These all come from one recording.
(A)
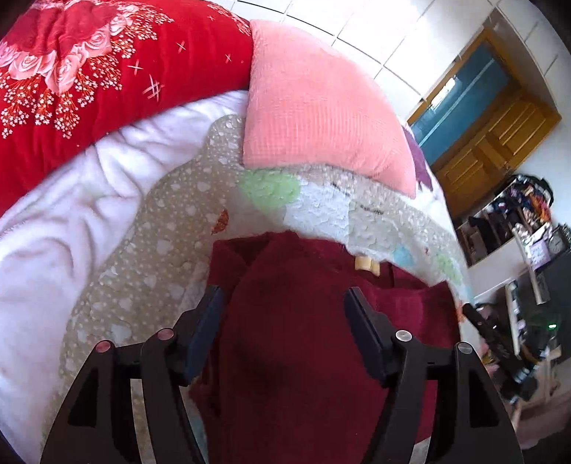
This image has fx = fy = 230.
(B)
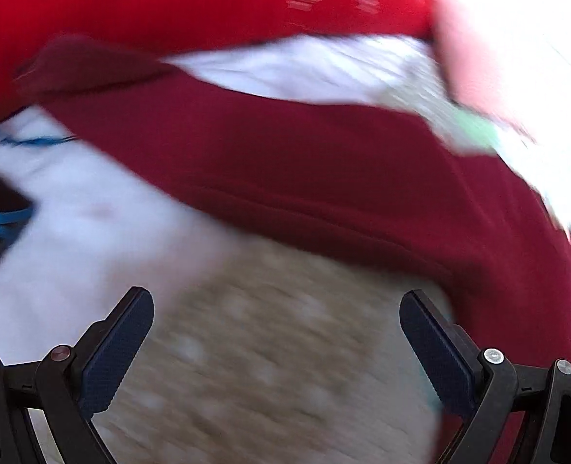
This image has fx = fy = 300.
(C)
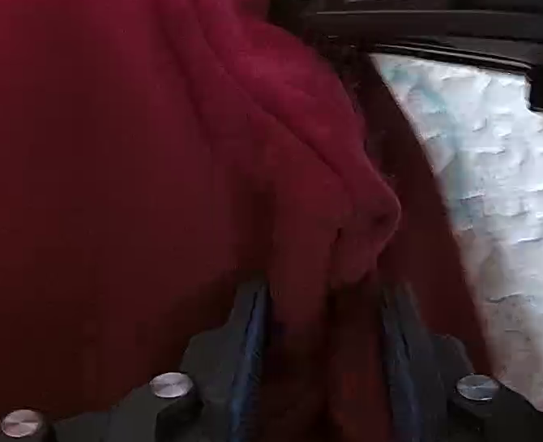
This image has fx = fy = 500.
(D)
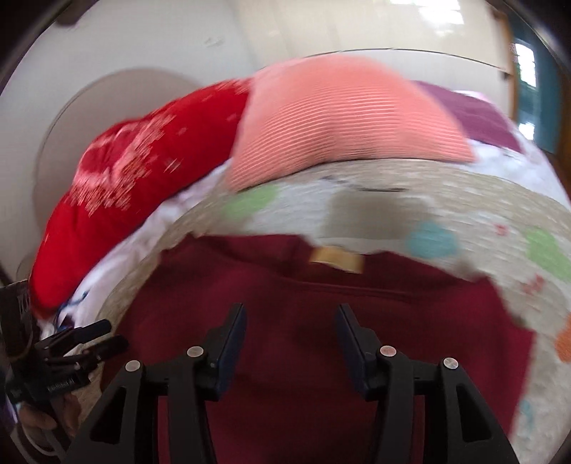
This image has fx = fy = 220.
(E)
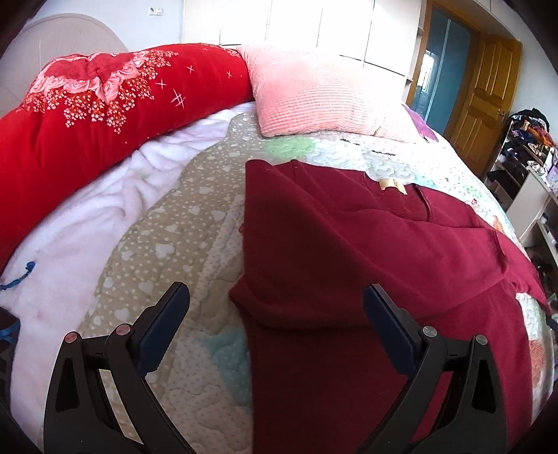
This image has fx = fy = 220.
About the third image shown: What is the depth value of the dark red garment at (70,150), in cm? Approx. 11.6 cm.
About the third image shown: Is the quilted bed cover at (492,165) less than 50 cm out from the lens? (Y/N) Y.
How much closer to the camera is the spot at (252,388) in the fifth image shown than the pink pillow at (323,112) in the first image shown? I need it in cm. 19.1 cm.
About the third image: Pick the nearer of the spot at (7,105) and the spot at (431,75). The spot at (7,105).
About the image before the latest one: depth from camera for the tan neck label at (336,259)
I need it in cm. Approx. 20.3 cm.
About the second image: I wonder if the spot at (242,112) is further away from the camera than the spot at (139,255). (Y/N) Y.
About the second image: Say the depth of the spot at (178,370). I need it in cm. Approx. 11.0 cm.
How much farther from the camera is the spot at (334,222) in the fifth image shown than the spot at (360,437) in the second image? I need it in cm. 8.0 cm.
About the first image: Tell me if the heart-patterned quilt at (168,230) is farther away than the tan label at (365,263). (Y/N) N.
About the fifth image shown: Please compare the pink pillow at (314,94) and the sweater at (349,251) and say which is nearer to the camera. The sweater.
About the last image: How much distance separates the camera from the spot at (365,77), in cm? Approx. 35.9 cm.
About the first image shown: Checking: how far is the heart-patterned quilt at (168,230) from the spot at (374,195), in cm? Approx. 37.0 cm.
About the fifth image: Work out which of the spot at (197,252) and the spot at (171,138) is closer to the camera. The spot at (197,252).
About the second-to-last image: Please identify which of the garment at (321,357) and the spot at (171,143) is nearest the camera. The garment at (321,357).
